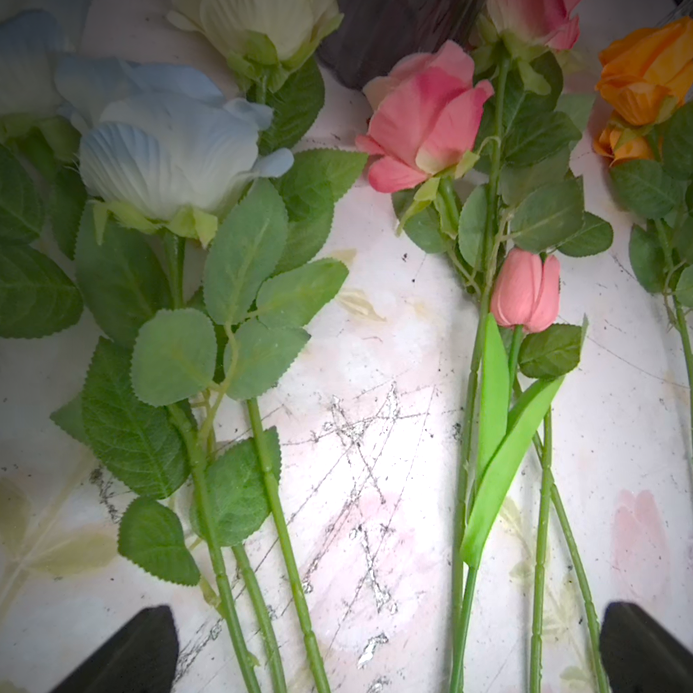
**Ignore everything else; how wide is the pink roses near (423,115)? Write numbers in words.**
fifty-five millimetres

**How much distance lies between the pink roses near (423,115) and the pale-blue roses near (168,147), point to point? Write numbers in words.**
one hundred twenty-nine millimetres

